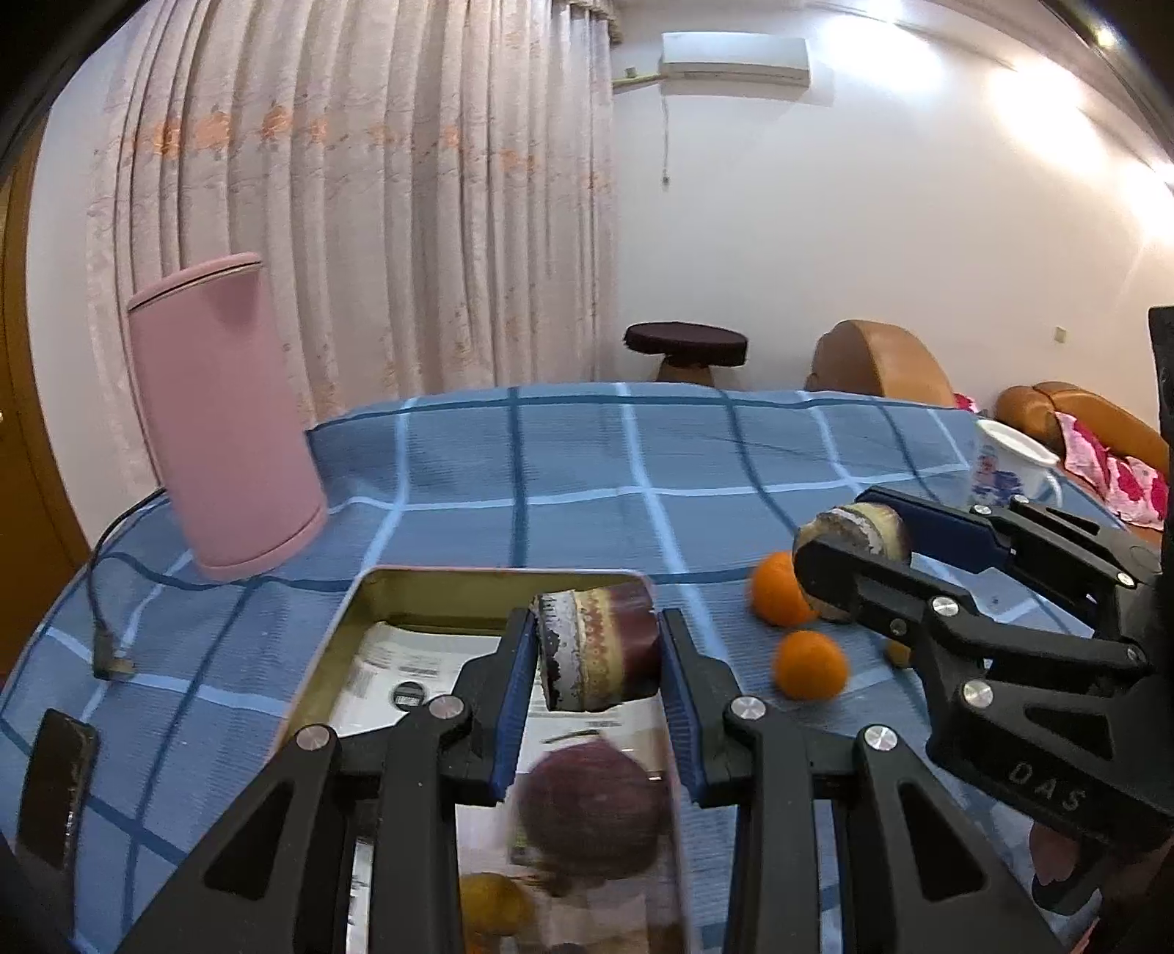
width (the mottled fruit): 1.1 inches
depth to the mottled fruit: 4.1 inches
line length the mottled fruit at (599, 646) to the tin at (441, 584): 5.6 inches
